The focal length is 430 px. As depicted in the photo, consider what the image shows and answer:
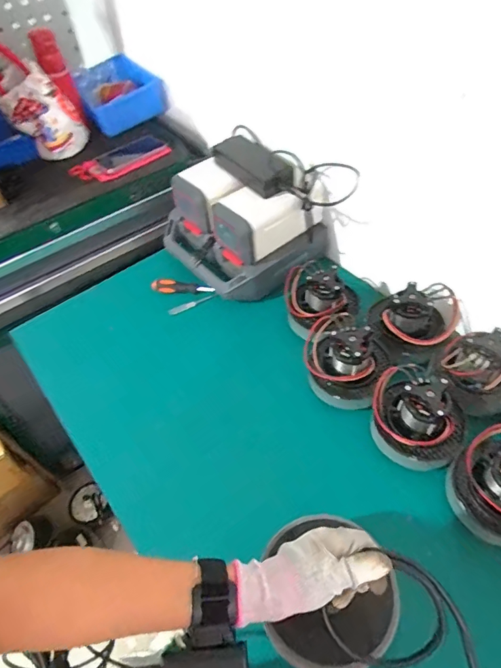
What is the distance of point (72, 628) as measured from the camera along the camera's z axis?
0.311 metres

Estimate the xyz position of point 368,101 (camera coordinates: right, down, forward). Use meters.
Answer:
(0.527, -1.034, 1.924)

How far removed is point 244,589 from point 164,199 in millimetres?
823

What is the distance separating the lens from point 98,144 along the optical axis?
103.9 cm

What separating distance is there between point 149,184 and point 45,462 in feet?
2.788

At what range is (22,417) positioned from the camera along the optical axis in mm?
1123

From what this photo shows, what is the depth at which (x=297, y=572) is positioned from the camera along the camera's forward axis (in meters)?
0.359

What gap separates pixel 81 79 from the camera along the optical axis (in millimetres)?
1059

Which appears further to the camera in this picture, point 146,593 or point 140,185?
point 140,185

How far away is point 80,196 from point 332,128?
144.6cm

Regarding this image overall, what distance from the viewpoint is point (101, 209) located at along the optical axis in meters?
0.902

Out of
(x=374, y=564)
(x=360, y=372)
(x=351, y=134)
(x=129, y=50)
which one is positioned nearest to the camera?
(x=374, y=564)

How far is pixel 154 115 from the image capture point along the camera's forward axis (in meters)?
1.110

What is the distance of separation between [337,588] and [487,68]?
1945 mm

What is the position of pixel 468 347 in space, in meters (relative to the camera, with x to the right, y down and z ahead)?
(0.314, 0.019, 0.622)

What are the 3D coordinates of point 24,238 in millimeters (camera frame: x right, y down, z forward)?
(-437, -185, 838)

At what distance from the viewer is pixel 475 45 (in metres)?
1.640

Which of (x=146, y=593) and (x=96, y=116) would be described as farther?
(x=96, y=116)

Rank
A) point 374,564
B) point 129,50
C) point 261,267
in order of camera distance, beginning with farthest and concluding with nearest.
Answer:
1. point 129,50
2. point 261,267
3. point 374,564

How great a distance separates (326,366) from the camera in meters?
0.702

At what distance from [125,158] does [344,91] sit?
1.347 m

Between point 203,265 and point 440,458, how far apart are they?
1.760ft

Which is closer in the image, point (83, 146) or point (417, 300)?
point (417, 300)
